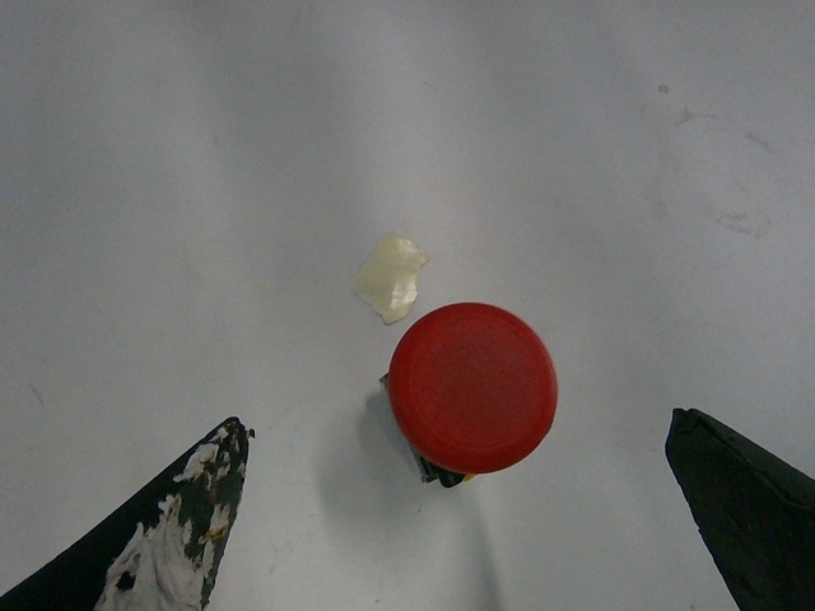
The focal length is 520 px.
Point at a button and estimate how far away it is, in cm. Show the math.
Position in the image: (473, 387)
Endpoints: (444, 306), (500, 468)
Span in the image = √((500 − 444)² + (468 − 306)²) = 171 px
True span ≈ 3.7 cm
Distance = focal length × true span ÷ span in the image = 520 × 3.7 ÷ 171 = 11.3 cm
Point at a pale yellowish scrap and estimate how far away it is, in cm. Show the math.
Position in the image: (391, 278)
Endpoints: (368, 261), (417, 295)
Span in the image = √((417 − 368)² + (295 − 261)²) = 60 px
True span ≈ 2.2 cm
Distance = focal length × true span ÷ span in the image = 520 × 2.2 ÷ 60 = 19.1 cm
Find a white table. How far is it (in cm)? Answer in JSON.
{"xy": [190, 191], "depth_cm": 19.4}
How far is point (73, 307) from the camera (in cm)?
17.5
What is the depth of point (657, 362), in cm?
19.5
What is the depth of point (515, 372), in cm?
11.0
